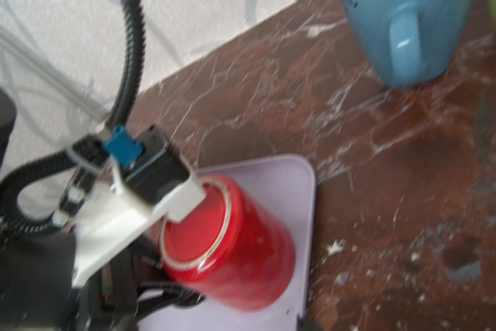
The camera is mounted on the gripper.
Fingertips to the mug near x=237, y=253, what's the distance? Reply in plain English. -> The separation between the fingertips and the mug near x=237, y=253 measures 0.071 m.
